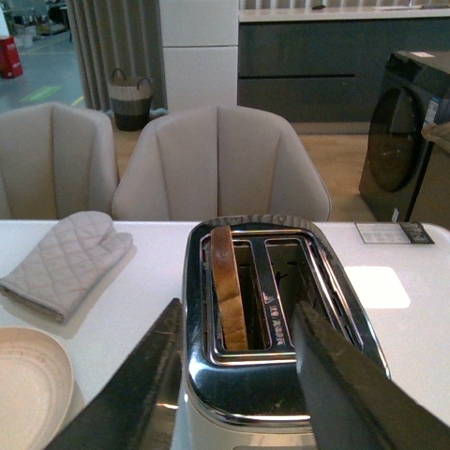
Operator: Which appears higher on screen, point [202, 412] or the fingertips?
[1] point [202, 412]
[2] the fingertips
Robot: 2
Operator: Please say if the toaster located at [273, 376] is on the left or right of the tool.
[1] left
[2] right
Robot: 2
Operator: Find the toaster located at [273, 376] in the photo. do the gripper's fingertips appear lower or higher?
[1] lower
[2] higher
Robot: 2
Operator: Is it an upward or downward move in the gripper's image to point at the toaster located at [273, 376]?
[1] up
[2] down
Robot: 2
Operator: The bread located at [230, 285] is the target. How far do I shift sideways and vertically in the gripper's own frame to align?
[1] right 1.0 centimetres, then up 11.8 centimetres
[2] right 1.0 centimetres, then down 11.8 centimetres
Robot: 2
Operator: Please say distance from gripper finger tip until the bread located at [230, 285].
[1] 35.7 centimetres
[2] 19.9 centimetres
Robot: 2
